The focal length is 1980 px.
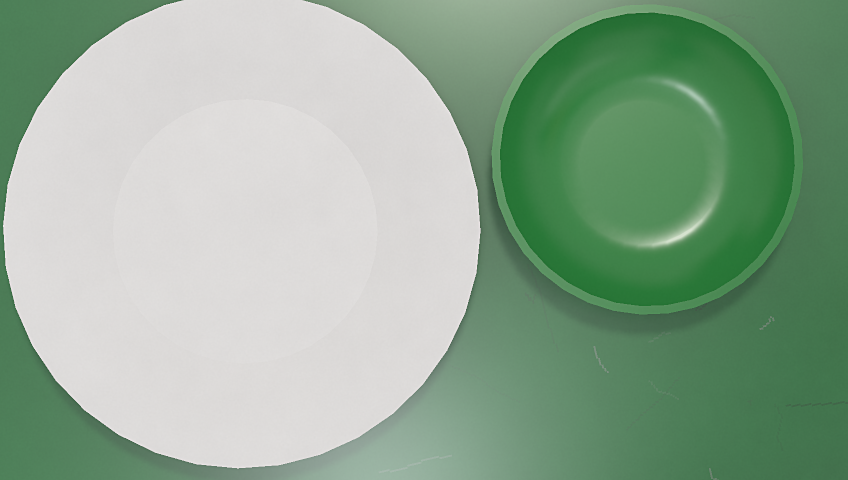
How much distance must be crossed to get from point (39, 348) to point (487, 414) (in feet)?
0.540

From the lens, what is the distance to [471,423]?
0.728 metres

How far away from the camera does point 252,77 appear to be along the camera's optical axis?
727 mm

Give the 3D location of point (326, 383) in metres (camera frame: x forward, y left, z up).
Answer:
(0.718, 0.035, -0.052)

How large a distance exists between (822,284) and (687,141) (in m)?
0.073

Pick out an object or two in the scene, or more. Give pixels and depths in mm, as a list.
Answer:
- plate [241, 230]: 728 mm

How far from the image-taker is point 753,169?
28.52 inches

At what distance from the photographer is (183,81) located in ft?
2.382

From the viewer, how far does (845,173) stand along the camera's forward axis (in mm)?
733

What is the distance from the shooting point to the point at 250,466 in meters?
0.709

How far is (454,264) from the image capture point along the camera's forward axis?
0.715 m

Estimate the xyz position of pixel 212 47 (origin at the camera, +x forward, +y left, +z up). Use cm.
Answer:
(72.3, 7.7, 7.0)

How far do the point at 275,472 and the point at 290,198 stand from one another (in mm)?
101

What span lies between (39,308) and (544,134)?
19.4 centimetres

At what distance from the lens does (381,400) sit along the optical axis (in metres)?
0.712
